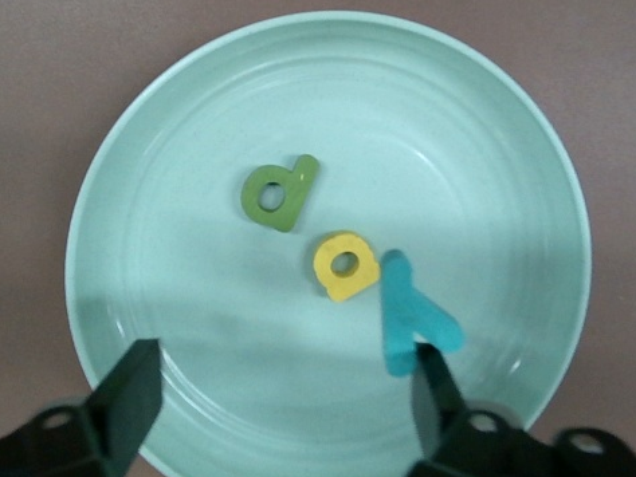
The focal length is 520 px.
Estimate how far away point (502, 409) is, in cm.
21.0
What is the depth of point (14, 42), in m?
0.200
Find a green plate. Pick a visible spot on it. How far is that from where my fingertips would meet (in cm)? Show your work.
Where the fingertips would meet: at (291, 362), depth: about 16.4 cm
Green plate: at (161, 172), depth: about 20.3 cm
Forward = object depth - fingertip depth = 20.3 - 16.4 = 3.9 cm
Right of the fingertips: about -5.3 cm
Down from the fingertips: about -6.0 cm
Distance = sqrt(forward^2 + right^2 + down^2) = sqrt(3.9^2 + (-5.3)^2 + (-6.0)^2) = 8.9 cm
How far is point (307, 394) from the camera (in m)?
0.223
